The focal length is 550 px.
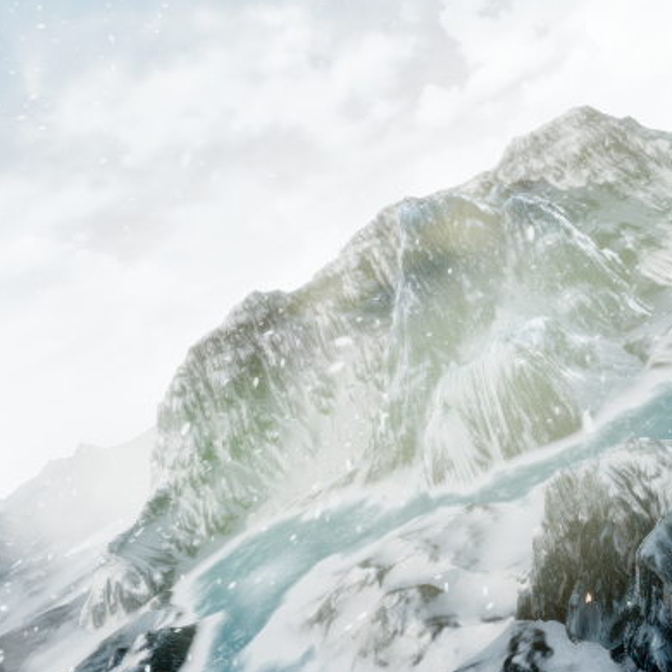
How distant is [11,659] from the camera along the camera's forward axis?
12701 millimetres

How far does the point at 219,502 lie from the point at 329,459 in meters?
2.80

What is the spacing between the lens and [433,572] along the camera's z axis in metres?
6.55

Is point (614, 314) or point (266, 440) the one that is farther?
point (266, 440)

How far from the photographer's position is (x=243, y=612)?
31.8ft

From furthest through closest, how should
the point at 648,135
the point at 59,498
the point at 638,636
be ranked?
the point at 59,498
the point at 648,135
the point at 638,636

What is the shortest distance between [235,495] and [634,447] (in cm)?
1142

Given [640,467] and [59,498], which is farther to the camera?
[59,498]

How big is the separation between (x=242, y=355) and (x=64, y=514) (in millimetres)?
28637

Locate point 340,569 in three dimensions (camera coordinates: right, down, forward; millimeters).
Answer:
(130, 3340, 8434)

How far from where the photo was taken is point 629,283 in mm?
12064

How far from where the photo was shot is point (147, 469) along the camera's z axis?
130 feet

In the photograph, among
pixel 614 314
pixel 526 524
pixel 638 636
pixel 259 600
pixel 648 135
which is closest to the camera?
pixel 638 636

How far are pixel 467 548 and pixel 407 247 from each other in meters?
9.91

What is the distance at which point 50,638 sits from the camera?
13.1 m

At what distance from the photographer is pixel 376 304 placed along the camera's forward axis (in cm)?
1739

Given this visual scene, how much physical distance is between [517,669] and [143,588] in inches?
393

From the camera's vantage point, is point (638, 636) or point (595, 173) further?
point (595, 173)

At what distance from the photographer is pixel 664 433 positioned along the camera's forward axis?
283 inches

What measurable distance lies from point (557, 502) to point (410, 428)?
7047 mm

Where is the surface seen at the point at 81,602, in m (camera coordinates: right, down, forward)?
(-5.83, 6.17, 14.62)

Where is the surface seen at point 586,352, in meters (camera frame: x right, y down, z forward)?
(4.64, 0.30, 9.71)

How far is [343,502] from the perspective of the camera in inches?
452
